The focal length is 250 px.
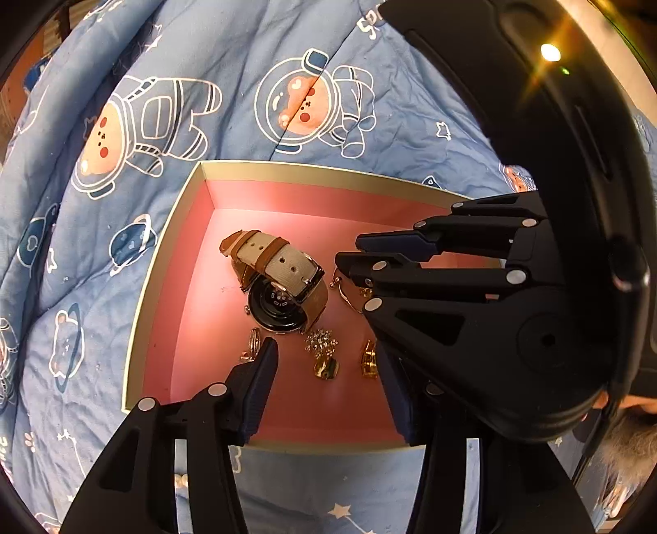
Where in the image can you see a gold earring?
[370, 361]

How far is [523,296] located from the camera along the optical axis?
52 millimetres

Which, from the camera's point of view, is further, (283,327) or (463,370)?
(283,327)

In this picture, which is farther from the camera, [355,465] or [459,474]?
[355,465]

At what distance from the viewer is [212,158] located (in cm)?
14.8

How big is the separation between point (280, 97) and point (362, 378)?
19.3cm

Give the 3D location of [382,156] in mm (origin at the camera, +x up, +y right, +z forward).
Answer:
(107, 48, 203)

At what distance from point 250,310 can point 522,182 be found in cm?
37.5

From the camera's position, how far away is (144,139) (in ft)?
0.345

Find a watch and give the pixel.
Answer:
[279,296]

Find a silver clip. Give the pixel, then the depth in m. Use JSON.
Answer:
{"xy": [254, 341], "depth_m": 0.140}

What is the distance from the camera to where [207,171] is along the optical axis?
14.1 cm

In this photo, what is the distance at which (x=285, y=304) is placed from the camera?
143 millimetres

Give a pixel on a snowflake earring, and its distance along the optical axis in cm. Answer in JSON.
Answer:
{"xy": [322, 343], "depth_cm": 14.5}

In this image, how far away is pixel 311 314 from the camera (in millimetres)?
118

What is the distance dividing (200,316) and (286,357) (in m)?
0.060

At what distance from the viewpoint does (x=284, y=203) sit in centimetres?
17.3

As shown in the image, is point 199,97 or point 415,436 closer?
point 415,436

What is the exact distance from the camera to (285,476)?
10.8 centimetres

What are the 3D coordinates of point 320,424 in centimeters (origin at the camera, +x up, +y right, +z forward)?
(-8.4, -0.4, 12.6)

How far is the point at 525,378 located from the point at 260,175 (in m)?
0.163
